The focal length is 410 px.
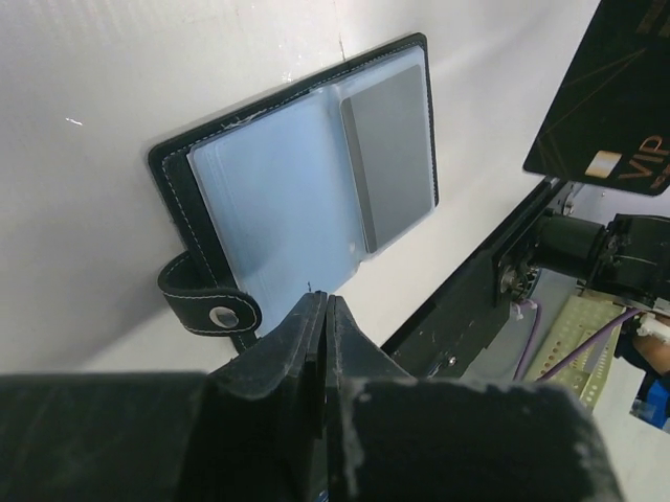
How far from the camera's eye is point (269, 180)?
0.16 meters

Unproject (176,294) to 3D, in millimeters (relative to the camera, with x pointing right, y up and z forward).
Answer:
(-54, -13, 135)

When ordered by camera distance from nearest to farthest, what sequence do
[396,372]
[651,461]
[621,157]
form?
[396,372], [621,157], [651,461]

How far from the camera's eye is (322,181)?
0.604ft

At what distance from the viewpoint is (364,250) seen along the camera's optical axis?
0.22m

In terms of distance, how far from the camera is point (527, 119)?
352 millimetres

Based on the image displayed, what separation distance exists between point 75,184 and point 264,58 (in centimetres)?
8.1

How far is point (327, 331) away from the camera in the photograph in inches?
4.10

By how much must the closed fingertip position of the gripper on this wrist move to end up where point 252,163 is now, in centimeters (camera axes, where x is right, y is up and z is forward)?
(-2.8, 5.1, 0.5)

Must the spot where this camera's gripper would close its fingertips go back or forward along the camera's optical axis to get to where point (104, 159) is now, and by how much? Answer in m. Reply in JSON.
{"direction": "back", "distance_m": 0.024}

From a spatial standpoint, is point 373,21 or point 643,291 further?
point 643,291

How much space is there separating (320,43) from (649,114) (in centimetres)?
12.5

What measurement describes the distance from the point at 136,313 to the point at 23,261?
0.04 m

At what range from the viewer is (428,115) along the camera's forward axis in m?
0.23

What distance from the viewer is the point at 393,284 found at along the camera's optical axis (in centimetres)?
27.3

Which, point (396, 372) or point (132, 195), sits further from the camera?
point (132, 195)

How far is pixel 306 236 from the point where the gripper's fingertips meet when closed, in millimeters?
46

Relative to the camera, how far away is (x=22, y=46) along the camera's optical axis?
0.10 m

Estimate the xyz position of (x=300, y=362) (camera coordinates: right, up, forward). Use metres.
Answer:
(-0.008, -0.022, 0.083)

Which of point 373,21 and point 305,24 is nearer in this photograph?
point 305,24

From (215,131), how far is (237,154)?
0.01 metres

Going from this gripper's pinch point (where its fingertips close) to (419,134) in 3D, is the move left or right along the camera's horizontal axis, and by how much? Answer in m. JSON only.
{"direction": "right", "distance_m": 0.049}

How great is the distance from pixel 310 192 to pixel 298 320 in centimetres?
8.4

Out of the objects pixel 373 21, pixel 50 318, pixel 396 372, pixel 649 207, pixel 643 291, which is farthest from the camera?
pixel 649 207

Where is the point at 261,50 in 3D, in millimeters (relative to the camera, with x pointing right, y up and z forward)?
(-29, 76, 152)

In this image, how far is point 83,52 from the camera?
0.11 m
